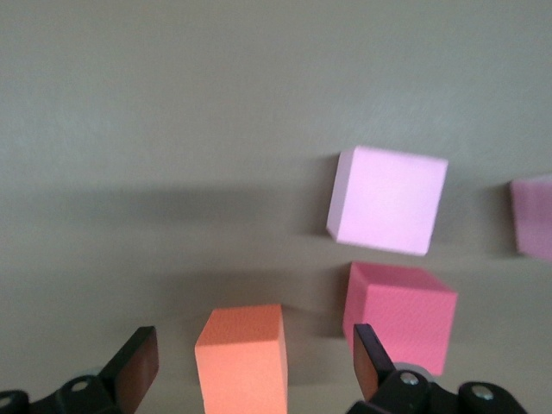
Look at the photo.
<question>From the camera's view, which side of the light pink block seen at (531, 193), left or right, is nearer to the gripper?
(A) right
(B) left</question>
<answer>(B)</answer>
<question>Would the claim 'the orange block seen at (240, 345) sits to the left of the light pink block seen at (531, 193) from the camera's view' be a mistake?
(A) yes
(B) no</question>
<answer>(B)</answer>
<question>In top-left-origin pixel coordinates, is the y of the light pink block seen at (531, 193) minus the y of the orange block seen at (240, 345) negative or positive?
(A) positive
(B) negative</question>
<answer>(B)</answer>
